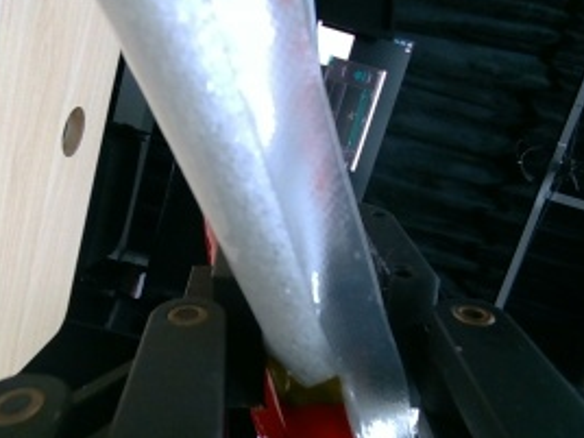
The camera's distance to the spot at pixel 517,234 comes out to 2120 millimeters.
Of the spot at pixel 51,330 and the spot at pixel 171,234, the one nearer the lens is the spot at pixel 51,330.
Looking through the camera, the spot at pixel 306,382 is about 74 millimeters away.
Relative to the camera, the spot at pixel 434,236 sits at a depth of 2115 millimeters.
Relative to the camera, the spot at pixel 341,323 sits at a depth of 71 millimeters.
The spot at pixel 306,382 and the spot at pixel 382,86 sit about 1700 millimeters from each other.
